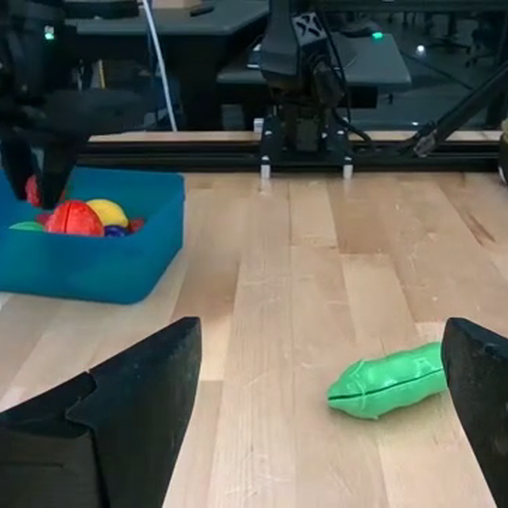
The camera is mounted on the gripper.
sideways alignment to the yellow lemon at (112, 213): 0.17 m to the left
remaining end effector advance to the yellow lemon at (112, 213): 0.31 m
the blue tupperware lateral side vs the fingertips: left
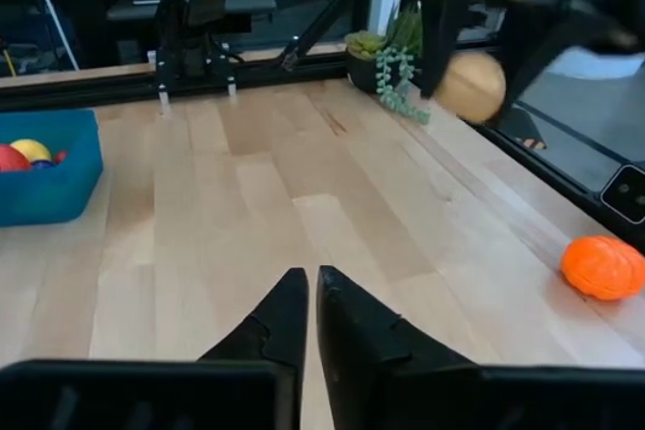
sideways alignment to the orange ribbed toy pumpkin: 0.24 m to the right
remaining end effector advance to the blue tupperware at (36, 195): 0.25 m
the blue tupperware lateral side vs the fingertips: left
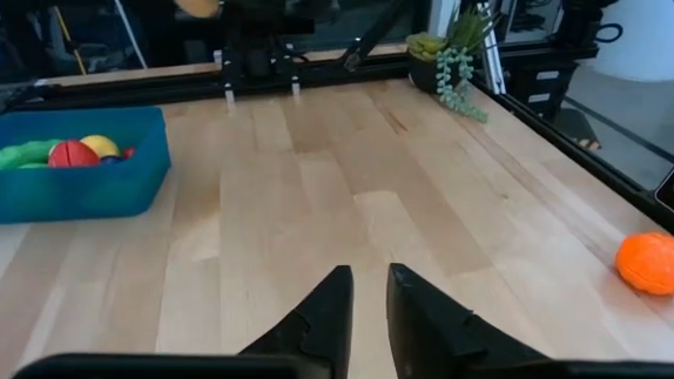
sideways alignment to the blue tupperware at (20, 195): 0.31 m to the left
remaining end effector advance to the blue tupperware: 0.24 m
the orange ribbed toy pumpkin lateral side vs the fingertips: right
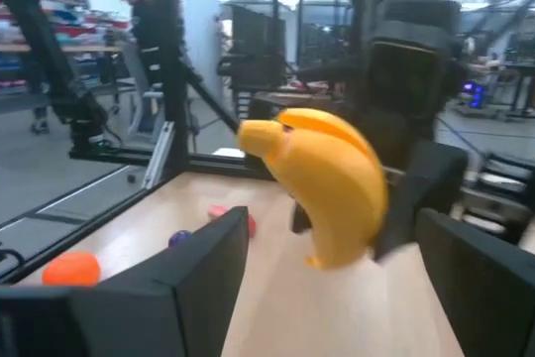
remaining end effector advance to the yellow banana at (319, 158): 0.02 m
